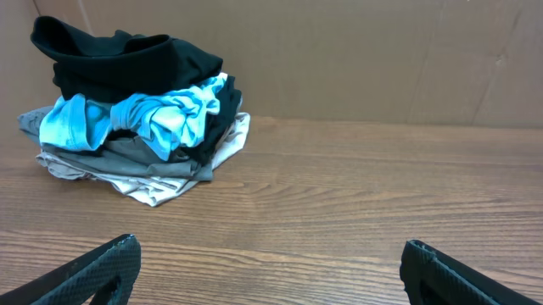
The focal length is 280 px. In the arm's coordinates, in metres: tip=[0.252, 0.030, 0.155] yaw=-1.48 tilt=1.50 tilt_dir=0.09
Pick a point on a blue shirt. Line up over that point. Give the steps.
Blue shirt: at (161, 119)
Going straight down, the gripper lands: below the picture
Offset right in the picture ≈ -0.137 m
Offset up in the picture ≈ 0.250 m
Picture right, in the arm's axes = (cos(yaw), sin(yaw)) = (cos(-1.48), sin(-1.48)) = (0.091, -0.996)
Picture up, in the arm's axes = (-sin(yaw), cos(yaw)) = (0.996, 0.091)
Move = offset right × picture right + offset up × picture up = -0.137 × (0.091, -0.996) + 0.250 × (0.996, 0.091) = (0.237, 0.159) m
Target = tip + move = (0.252, 0.030) + (0.237, 0.159) = (0.489, 0.189) m
Distance to move = √(0.237² + 0.159²) = 0.285 m
Lined up already (within 0.02 m)? 0.285 ≥ 0.02, so no
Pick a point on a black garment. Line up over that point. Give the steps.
Black garment: at (127, 58)
Going straight down, the gripper lands: below the picture
Offset right in the picture ≈ -0.159 m
Offset up in the picture ≈ 0.243 m
Picture right, in the arm's axes = (cos(yaw), sin(yaw)) = (cos(-1.48), sin(-1.48)) = (0.091, -0.996)
Picture up, in the arm's axes = (-sin(yaw), cos(yaw)) = (0.996, 0.091)
Move = offset right × picture right + offset up × picture up = -0.159 × (0.091, -0.996) + 0.243 × (0.996, 0.091) = (0.228, 0.180) m
Target = tip + move = (0.252, 0.030) + (0.228, 0.180) = (0.480, 0.210) m
Distance to move = √(0.228² + 0.180²) = 0.290 m
Lined up already (within 0.02 m)? 0.290 ≥ 0.02, so no
